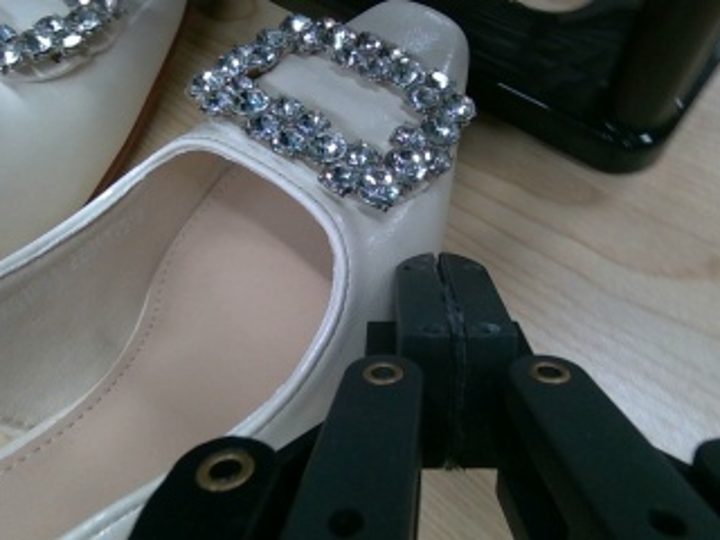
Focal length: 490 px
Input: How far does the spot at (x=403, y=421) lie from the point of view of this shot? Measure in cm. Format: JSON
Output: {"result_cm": 6.1}
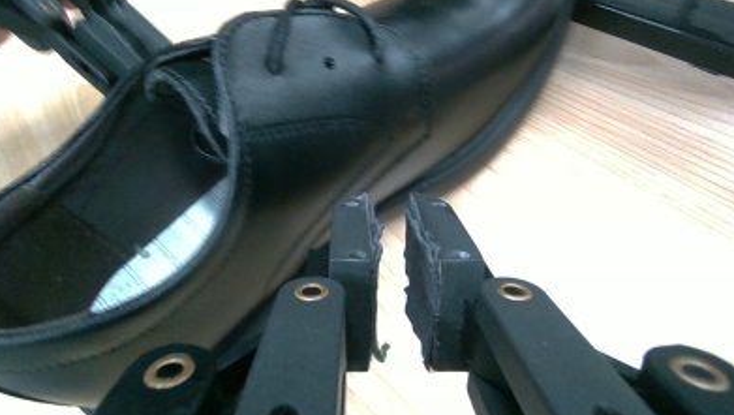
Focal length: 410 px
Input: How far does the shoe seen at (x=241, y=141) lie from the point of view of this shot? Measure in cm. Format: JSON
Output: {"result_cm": 10.3}
